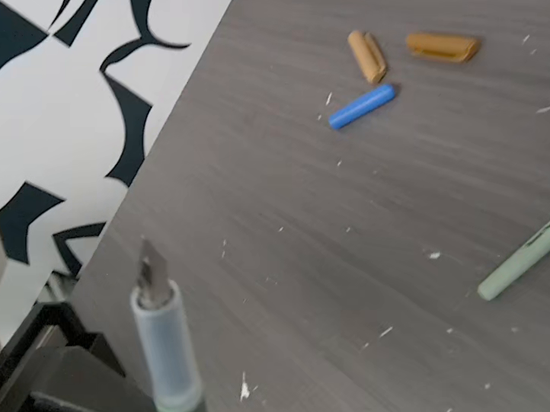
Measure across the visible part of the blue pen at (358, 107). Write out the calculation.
Real span ≈ 5.8 cm
Edges: (330, 124), (393, 88)
Span in pixels = √((393 − 330)² + (124 − 88)²) = 73 px
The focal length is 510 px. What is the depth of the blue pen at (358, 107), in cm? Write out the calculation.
Distance from the camera = focal length × real span ÷ span in pixels = 510 × 5.8 ÷ 73 = 40.5 cm
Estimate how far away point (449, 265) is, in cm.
33.2
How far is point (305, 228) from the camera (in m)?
0.430
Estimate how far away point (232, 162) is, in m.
0.531
